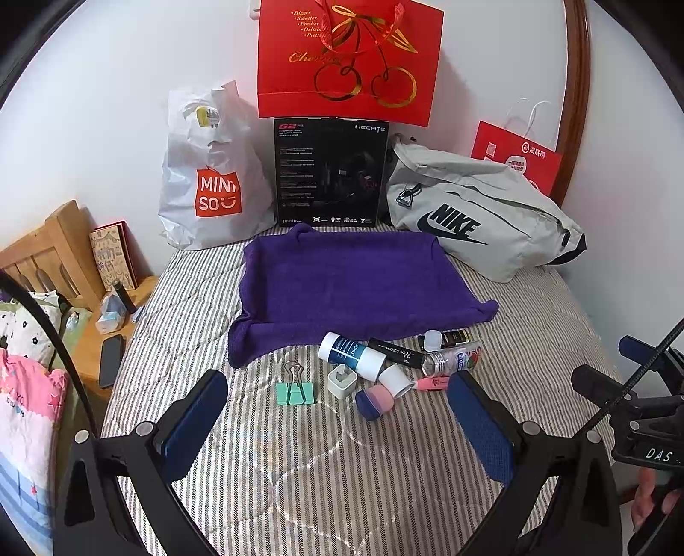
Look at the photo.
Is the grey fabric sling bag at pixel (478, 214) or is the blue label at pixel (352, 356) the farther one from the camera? the grey fabric sling bag
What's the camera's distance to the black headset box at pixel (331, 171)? 0.459 m
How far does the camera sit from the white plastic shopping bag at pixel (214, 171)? 0.356 m
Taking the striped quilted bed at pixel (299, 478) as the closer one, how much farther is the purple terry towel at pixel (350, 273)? 0.217 m
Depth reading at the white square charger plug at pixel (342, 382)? 0.272 m
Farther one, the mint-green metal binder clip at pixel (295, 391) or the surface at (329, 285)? the surface at (329, 285)
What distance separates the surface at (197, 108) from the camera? 0.261 m
